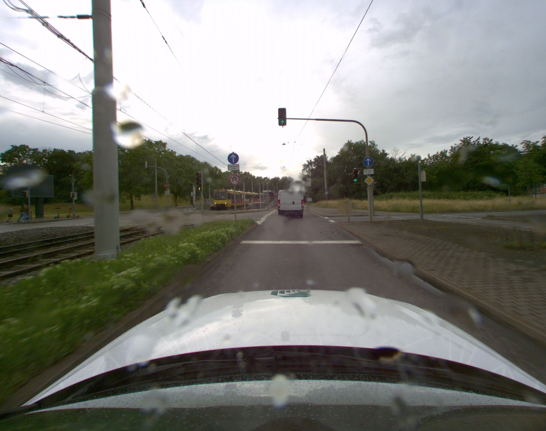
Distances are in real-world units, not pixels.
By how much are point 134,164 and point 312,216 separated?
43.9 meters

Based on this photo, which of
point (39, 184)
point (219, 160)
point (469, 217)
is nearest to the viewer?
point (219, 160)

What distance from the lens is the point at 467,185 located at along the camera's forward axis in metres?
35.0

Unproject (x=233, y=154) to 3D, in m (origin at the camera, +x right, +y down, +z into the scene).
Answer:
(-2.03, -3.19, 12.73)

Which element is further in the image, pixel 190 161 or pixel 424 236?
pixel 190 161

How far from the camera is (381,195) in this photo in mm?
38756

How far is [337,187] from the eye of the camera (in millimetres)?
47047

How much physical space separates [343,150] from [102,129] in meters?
47.8

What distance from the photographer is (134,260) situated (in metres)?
4.61

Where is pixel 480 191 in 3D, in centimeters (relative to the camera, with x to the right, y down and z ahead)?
(2831, -319, 3122)

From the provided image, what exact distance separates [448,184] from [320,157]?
3230cm

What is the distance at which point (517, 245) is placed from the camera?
620cm

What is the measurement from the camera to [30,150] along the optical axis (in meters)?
63.5

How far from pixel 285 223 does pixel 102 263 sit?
10.5 meters

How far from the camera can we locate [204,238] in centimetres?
702

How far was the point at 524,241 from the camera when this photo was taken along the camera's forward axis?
6302 mm

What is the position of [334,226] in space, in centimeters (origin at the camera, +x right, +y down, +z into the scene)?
(321, 53, 1247)

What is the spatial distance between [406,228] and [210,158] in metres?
9.86

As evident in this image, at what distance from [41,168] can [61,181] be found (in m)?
5.11

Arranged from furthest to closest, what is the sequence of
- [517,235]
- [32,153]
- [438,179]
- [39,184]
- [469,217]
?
[32,153], [438,179], [39,184], [469,217], [517,235]

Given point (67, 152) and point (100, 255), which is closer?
point (100, 255)

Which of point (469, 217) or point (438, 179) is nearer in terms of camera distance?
point (469, 217)

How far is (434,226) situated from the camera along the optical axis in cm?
1030
